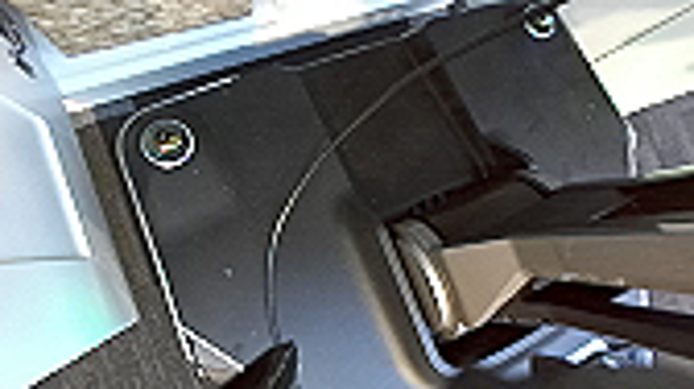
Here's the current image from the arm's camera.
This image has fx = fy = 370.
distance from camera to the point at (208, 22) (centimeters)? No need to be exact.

The camera sees the point at (208, 22) at a depth of 60 centimeters.

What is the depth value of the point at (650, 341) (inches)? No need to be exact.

From the viewpoint of this photo, the point at (650, 341) is 8 inches away.

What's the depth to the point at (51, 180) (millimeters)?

The point at (51, 180) is at a depth of 435 millimeters.

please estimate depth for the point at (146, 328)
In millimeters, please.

In camera coordinates, the point at (146, 328) has a depth of 624 millimeters.

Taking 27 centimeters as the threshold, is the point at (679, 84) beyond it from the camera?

Yes

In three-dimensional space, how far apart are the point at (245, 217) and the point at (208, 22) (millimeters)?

The point at (208, 22) lies at a distance from the point at (245, 217) of about 389 millimeters.

